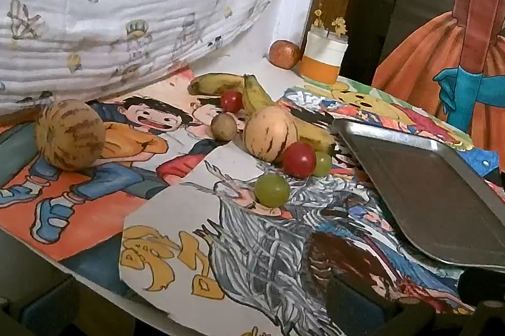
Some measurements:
Which way should the metal tray near (443, 207) slide to get closer to the centre of the photo, right or left? Answer: left
Which would be the incorrect pick if the instruction was 'take the one on the right in this view', the red tomato near (298, 158) or the striped brown melon near (70, 132)? Answer: the striped brown melon
To increase the gap between the striped brown melon near (70, 132) and the red tomato near (298, 158) by moving only the striped brown melon near (70, 132), do I sweep it right or left in the image? Answer: left
